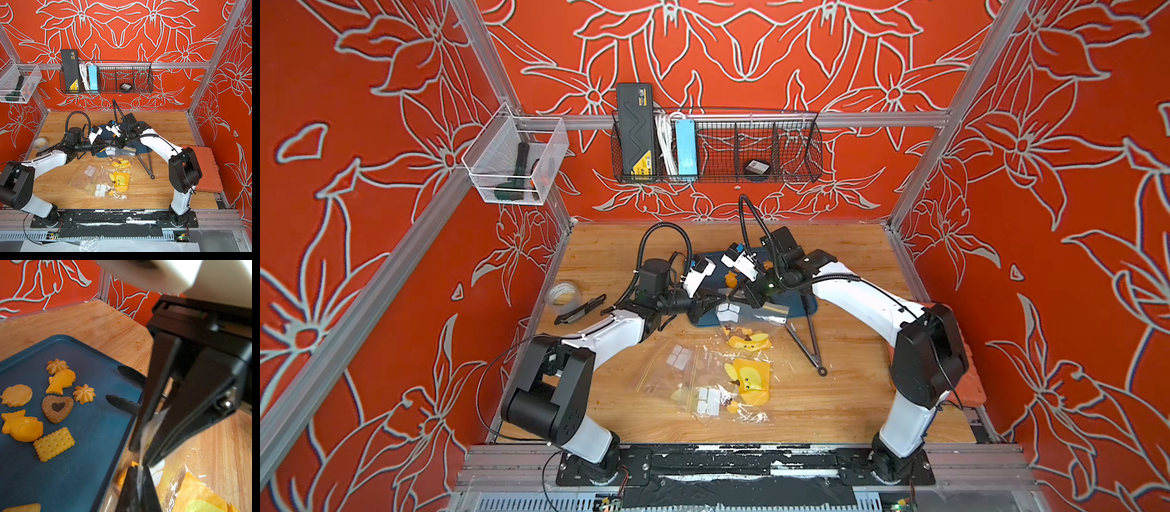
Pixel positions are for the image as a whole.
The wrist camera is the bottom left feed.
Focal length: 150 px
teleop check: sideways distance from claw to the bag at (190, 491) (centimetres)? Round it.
right: 8
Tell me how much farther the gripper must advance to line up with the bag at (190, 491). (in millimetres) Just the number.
91
